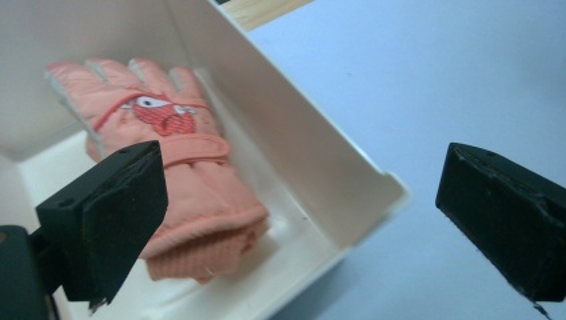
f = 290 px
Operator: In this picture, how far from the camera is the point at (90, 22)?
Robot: 25cm
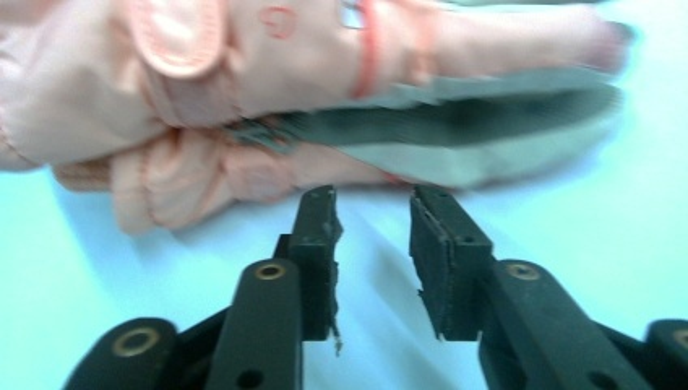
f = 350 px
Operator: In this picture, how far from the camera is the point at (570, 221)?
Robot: 14cm
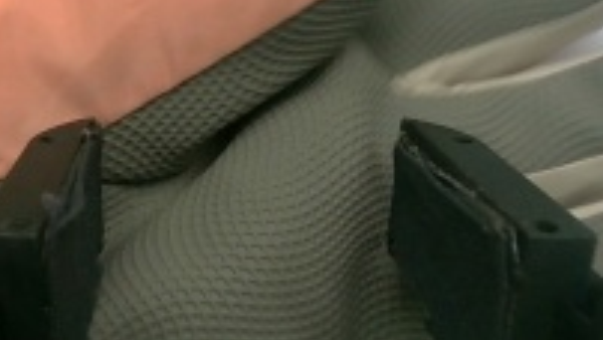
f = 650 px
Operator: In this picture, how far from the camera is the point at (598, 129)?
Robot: 11cm
